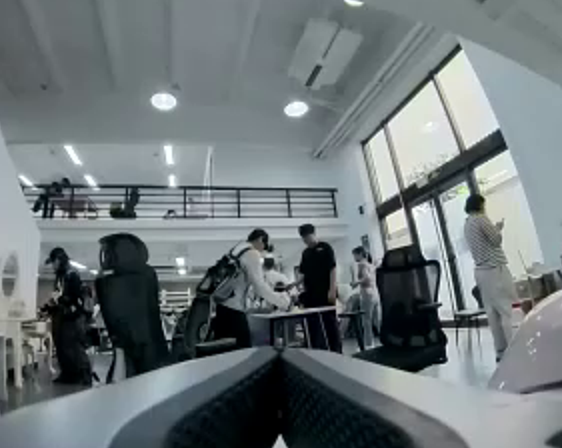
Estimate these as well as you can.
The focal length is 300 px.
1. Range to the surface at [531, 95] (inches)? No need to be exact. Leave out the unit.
119
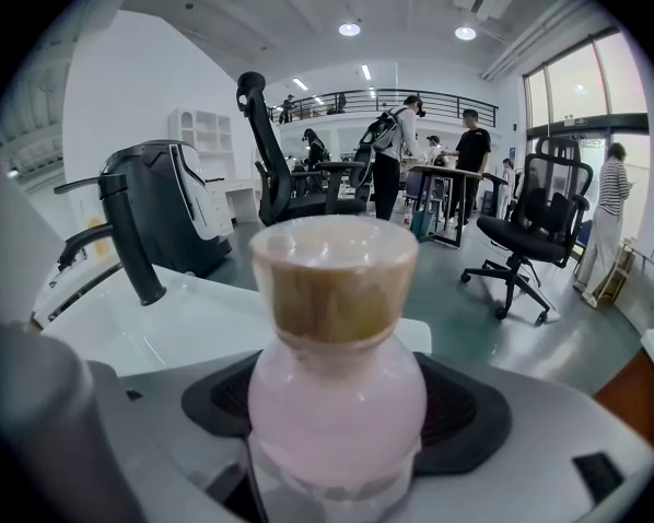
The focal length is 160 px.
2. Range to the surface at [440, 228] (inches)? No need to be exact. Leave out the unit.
77
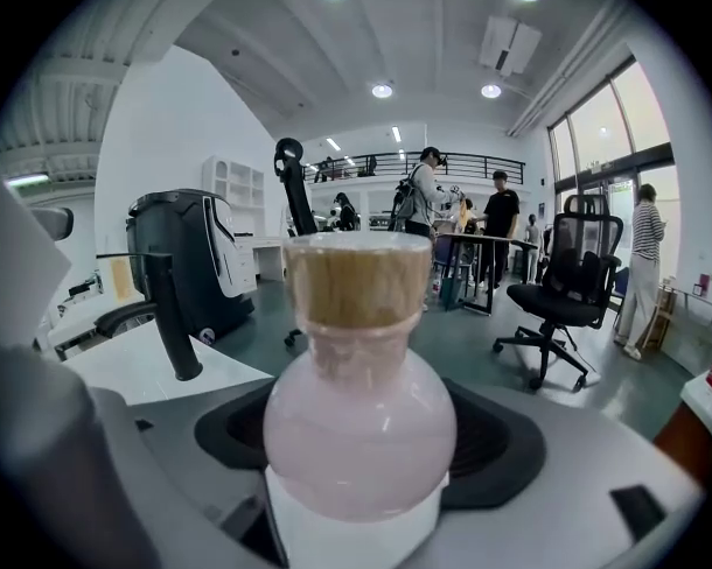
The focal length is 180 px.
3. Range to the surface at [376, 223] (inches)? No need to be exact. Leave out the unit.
245
